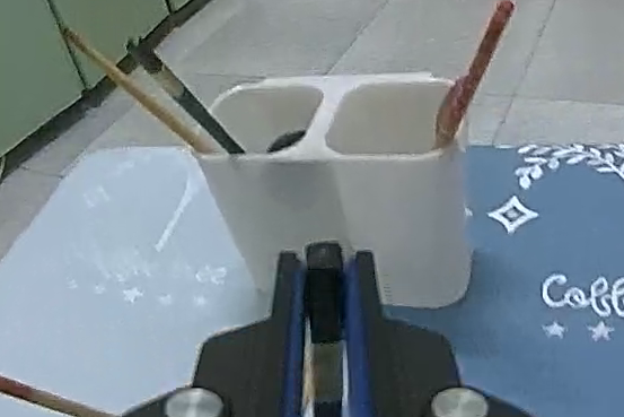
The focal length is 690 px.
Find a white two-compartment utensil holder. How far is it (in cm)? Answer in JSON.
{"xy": [367, 179], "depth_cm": 35.0}
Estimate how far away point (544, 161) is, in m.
0.487
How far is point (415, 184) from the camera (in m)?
0.344
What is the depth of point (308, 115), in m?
0.420
